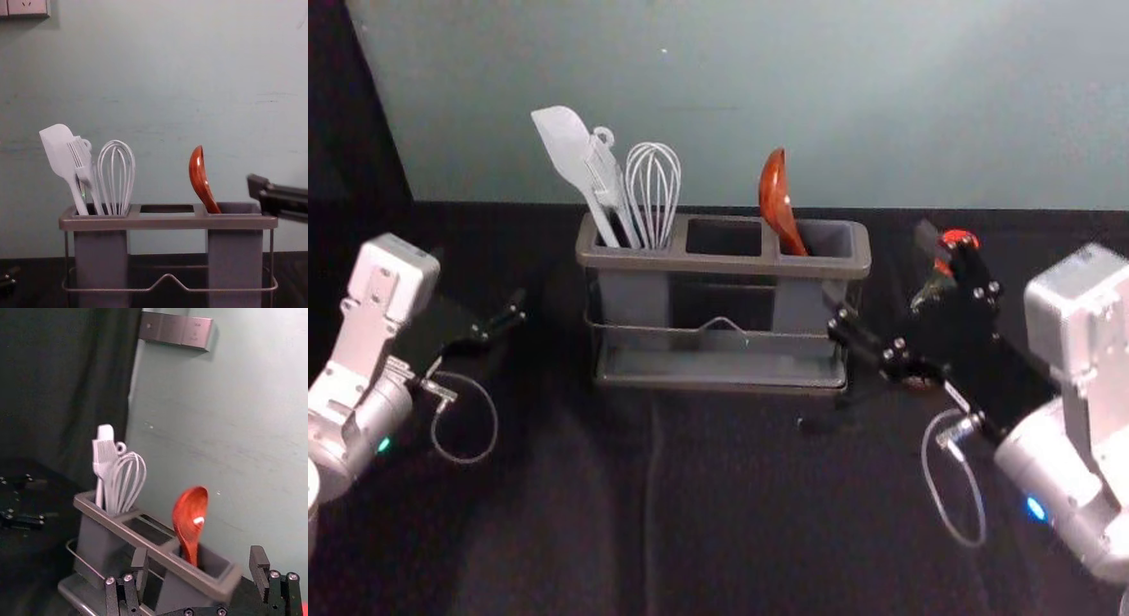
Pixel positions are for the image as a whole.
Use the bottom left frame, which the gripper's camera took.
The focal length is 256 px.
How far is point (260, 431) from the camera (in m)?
0.777
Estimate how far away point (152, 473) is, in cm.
98.3
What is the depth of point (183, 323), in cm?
80.6
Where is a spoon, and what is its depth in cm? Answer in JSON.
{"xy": [189, 521], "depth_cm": 29.9}
